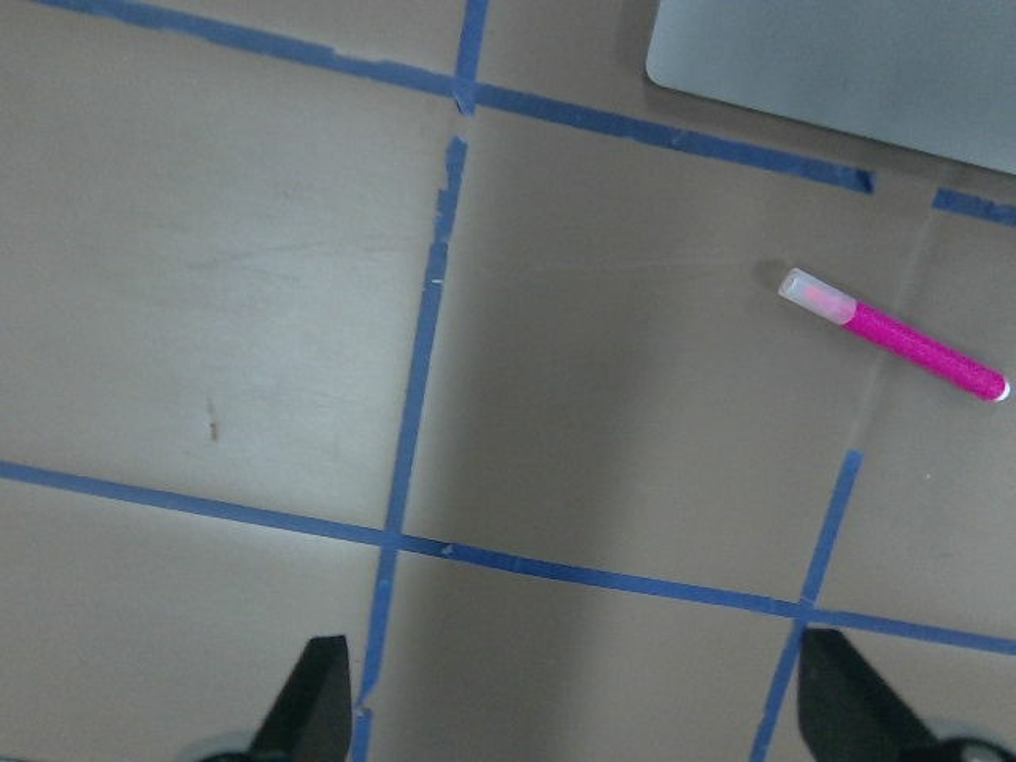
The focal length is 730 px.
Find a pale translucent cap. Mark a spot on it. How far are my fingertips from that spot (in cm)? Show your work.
Where the fingertips would meet: pixel (569, 647), depth ~ 16.0 cm
Pale translucent cap: pixel (823, 300), depth ~ 38.2 cm
Forward = object depth - fingertip depth = 38.2 - 16.0 = 22.2 cm
Right of the fingertips ~ 14.8 cm
Down from the fingertips ~ -10.0 cm
Distance = sqrt(forward**2 + right**2 + down**2) = sqrt(22.2**2 + 14.8**2 + (-10.0)**2) = 28.5 cm
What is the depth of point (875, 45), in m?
0.351
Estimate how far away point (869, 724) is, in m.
0.117
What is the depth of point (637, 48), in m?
0.356
